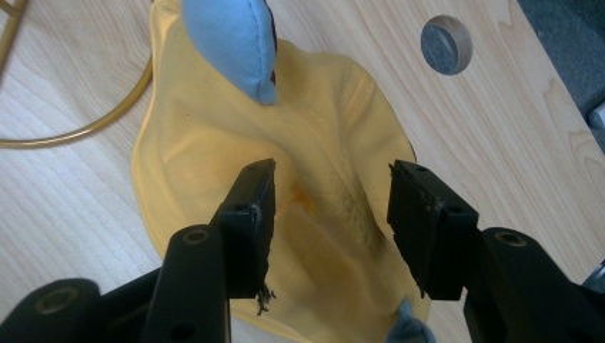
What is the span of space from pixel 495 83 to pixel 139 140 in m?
0.286

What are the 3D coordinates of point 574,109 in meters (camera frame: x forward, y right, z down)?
(0.286, 0.253, -0.057)

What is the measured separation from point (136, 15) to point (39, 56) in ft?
0.206

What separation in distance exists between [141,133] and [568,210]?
36.3cm

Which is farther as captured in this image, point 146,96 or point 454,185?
point 454,185

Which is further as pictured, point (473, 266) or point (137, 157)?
point (137, 157)

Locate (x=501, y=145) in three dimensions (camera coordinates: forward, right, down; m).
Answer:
(0.267, 0.173, -0.023)

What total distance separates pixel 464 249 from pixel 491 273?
1.2cm

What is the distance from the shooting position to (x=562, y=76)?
42.27 inches

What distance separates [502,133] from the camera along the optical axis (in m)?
0.268

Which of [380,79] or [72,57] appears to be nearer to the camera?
[72,57]

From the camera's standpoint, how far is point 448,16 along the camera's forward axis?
0.257m

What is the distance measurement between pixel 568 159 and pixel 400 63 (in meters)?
0.188

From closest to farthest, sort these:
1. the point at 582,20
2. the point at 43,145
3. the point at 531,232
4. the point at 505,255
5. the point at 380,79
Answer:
the point at 505,255
the point at 43,145
the point at 380,79
the point at 531,232
the point at 582,20

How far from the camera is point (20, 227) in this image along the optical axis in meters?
0.185

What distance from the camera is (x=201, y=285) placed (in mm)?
55

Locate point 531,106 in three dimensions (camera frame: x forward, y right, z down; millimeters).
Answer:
(275, 205, -58)

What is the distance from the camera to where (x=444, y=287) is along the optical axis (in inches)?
3.09

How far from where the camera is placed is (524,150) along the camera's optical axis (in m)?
0.273

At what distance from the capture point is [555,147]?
281 mm

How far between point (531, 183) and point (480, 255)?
0.866ft

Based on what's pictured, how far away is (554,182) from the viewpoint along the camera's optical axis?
28.0cm

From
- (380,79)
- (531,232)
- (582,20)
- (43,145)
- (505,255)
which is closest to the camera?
(505,255)
